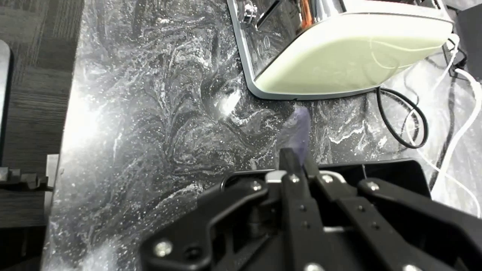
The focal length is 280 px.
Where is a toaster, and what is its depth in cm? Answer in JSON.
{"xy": [324, 48], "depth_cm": 31.5}
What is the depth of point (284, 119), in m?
0.433
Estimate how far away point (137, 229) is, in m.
0.307
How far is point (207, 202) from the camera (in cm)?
10.9
